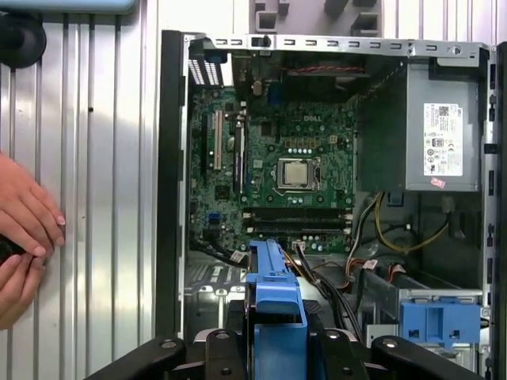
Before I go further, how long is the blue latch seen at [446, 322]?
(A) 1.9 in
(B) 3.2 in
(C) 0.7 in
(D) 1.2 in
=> B
